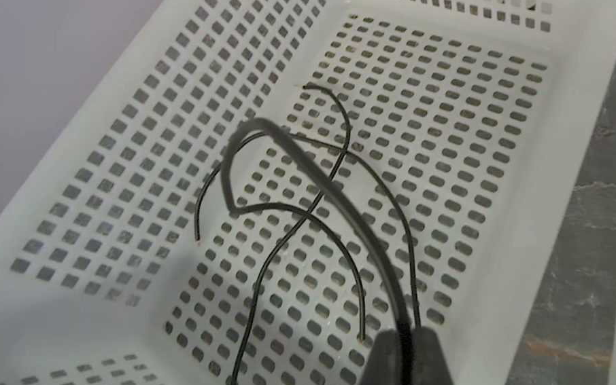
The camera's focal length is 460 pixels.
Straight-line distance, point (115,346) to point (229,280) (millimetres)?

69mm

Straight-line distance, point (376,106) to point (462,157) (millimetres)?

75mm

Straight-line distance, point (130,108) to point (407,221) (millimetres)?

183mm

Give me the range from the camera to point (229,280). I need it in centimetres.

33.4cm

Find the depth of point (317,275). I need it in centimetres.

30.3cm

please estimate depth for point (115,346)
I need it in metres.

0.325m

